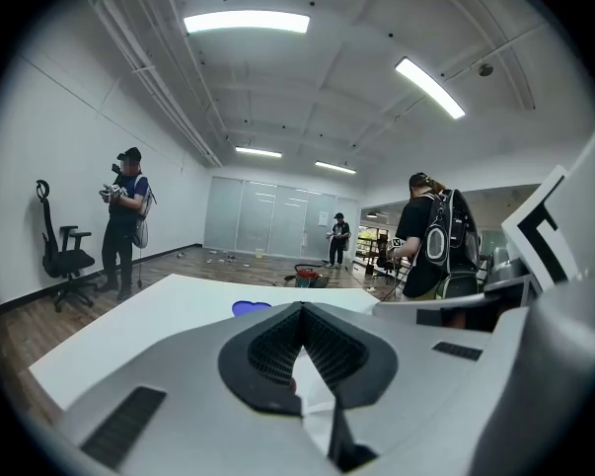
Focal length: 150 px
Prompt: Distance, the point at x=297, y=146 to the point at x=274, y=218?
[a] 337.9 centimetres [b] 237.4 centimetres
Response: b

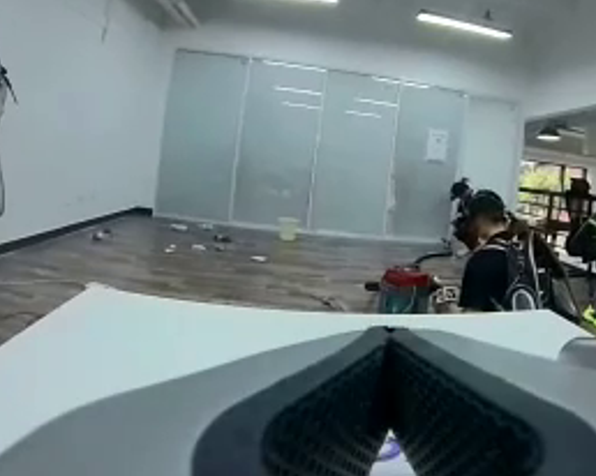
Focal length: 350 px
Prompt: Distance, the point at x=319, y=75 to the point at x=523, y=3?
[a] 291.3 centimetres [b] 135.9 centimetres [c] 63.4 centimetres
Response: a

